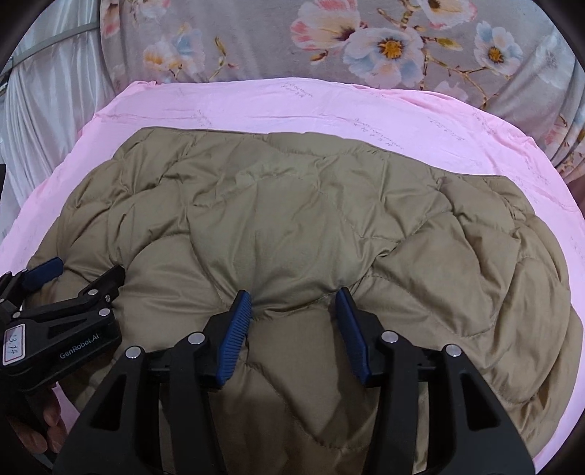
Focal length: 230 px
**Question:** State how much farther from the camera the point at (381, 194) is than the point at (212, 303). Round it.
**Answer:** About 3 cm further away.

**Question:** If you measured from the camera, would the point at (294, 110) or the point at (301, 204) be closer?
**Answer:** The point at (301, 204), it seems.

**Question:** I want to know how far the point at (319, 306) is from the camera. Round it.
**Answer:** Estimated at 11 cm.

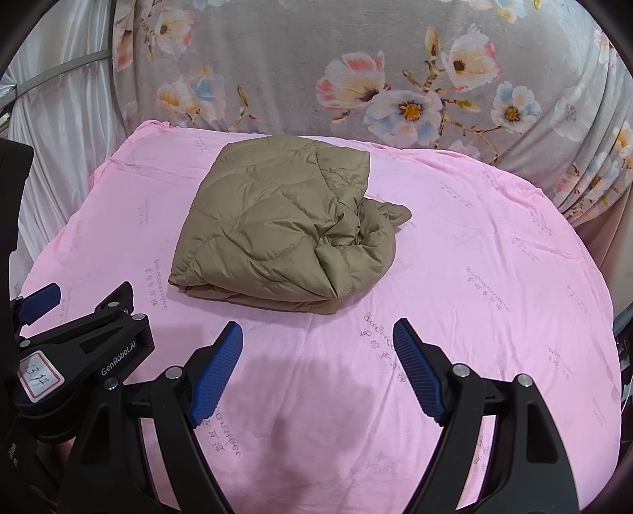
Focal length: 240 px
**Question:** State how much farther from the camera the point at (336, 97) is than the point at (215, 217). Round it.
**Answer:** About 26 cm further away.

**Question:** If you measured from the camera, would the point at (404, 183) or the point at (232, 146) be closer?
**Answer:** The point at (232, 146), it seems.

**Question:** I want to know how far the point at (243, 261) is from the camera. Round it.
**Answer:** Estimated at 25 cm.

